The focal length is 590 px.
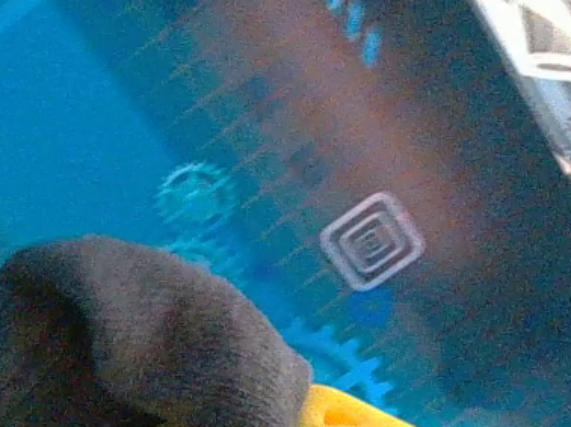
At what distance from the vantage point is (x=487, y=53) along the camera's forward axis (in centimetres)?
60.2

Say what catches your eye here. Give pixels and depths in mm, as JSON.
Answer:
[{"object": "small gear", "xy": [194, 195], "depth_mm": 609}]

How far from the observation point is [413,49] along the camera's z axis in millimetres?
593

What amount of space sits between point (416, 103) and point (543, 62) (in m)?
2.379

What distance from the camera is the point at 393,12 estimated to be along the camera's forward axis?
0.582 m

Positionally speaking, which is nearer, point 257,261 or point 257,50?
point 257,50

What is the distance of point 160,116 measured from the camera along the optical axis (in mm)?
584

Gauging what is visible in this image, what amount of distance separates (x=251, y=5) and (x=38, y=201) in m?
0.290

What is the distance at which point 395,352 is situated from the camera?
68.5 cm

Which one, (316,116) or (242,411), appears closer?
(242,411)

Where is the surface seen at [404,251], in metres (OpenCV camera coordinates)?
(0.130, 0.041, 0.652)

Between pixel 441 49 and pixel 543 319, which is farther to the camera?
pixel 543 319

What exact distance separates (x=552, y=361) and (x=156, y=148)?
523 mm

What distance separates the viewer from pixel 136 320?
0.075m

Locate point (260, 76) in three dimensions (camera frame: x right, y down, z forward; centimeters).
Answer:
(-2.5, -13.7, 58.5)

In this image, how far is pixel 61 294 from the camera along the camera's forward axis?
0.082 metres

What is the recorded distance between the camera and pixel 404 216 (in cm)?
64.1

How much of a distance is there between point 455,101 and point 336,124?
0.127 metres
